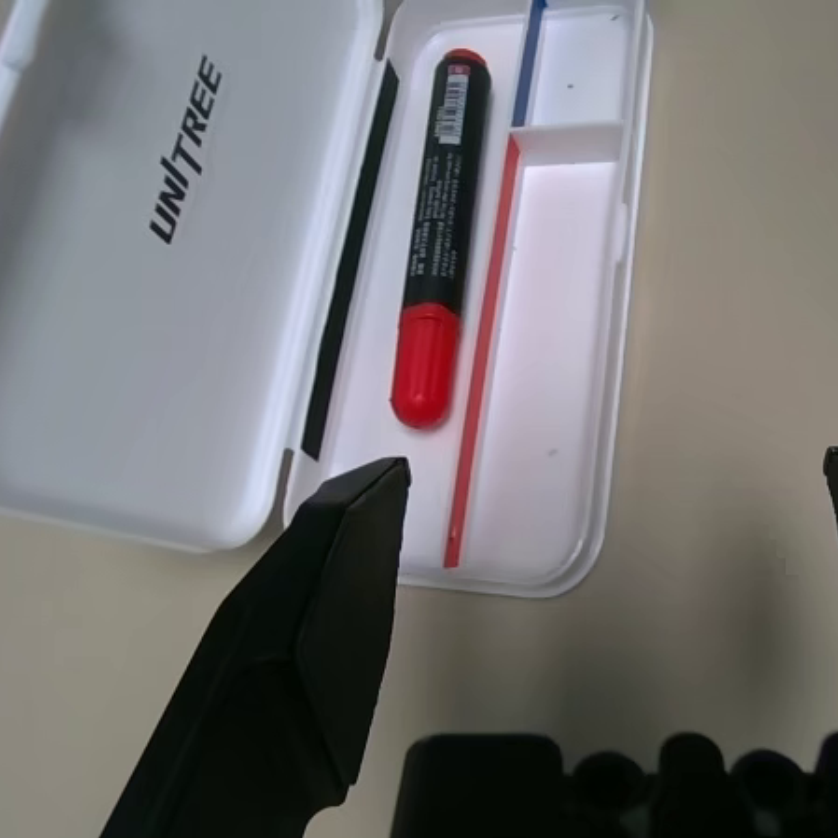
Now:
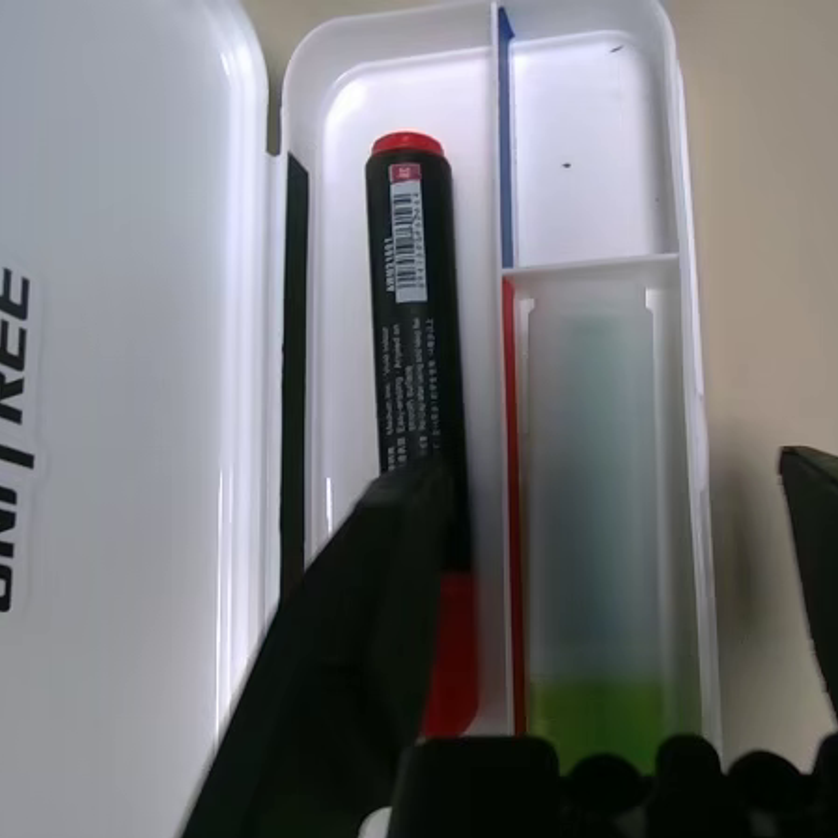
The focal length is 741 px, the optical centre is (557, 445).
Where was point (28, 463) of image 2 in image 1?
[198, 170]
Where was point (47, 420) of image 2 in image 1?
[215, 152]
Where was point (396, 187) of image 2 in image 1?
[451, 77]
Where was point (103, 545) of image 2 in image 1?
[227, 240]
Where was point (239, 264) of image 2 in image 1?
[344, 121]
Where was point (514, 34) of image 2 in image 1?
[547, 5]
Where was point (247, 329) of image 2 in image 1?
[341, 159]
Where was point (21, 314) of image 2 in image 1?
[213, 90]
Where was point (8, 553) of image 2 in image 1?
[176, 212]
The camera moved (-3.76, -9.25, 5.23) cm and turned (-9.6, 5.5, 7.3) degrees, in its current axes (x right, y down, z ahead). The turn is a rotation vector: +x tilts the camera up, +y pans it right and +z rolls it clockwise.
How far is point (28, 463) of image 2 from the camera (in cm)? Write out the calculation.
Match in image 1: (198, 170)
Lens distortion: small
Without the rotation = (198, 170) rotated by (9.6, -5.5, -7.3) degrees = (26, 58)
Shift in y = 58 - 463 = -405 px
Pixels from centre = 58 - 445 = -387 px
Depth = (focal length * move down - pixels from centre * move ahead) / shift = (741 * (-9.25) - (-387) * 5.23) / (-405) = (-6854.25 - (-2024.01)) / (-405) = -4830.24 / (-405) = 11.9 cm
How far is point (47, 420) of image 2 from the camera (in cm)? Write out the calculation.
Match in image 1: (215, 152)
Lens distortion: small
Without the rotation = (215, 152) rotated by (9.6, -5.5, -7.3) degrees = (42, 34)
Shift in y = 34 - 420 = -386 px
Pixels from centre = 34 - 445 = -411 px
Depth = (focal length * move down - pixels from centre * move ahead) / shift = (741 * (-9.25) - (-411) * 5.23) / (-386) = (-6854.25 - (-2149.53)) / (-386) = -4704.72 / (-386) = 12.2 cm
